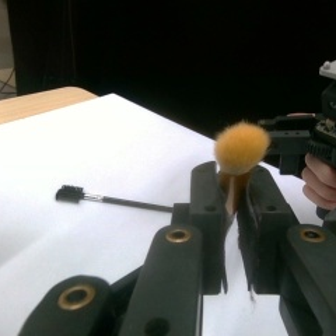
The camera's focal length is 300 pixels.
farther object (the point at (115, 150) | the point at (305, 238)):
The point at (115, 150).
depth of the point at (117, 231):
0.319 metres.
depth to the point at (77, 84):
1.498 metres.
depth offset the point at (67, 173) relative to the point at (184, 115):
-0.858 metres.
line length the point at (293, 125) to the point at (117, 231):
0.207 metres.
